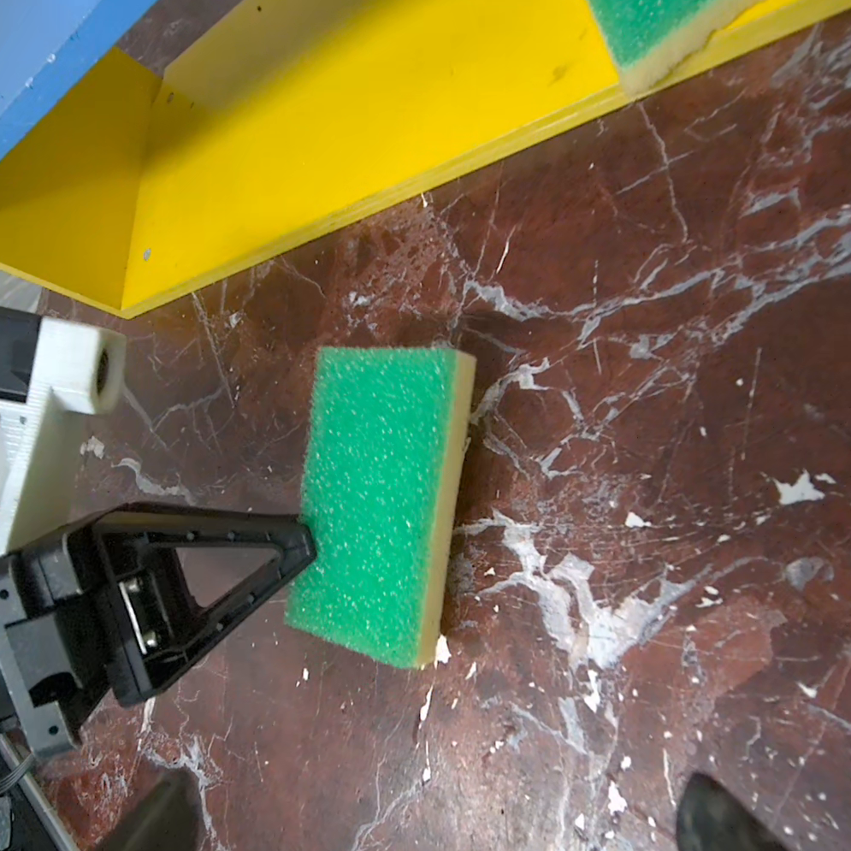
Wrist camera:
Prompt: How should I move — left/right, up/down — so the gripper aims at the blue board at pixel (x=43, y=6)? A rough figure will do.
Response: Roughly 0.16m to the left and 0.14m up.

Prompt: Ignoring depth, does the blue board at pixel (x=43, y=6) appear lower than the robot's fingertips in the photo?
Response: No.

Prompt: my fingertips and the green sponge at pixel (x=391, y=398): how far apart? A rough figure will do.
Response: Estimated at 0.16m.

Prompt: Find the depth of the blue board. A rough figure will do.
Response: Around 0.25m.

